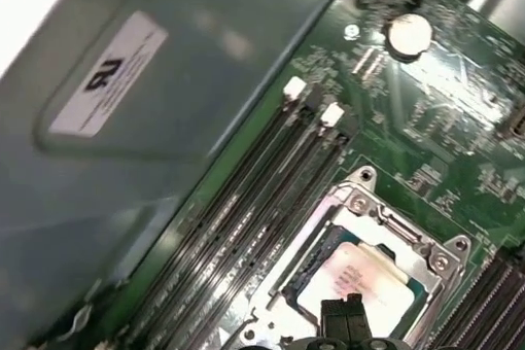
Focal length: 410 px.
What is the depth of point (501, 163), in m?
0.20
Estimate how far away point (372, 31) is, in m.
0.20
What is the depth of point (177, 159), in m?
0.16
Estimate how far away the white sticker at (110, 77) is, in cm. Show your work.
True span: about 3.0 cm
Endpoints: (70, 134), (152, 21)
Span in the image = sqrt((152 - 70)^2 + (134 - 21)^2) = 140 px
Distance = focal length * true span / span in the image = 410 * 3.0 / 140 = 8.8 cm
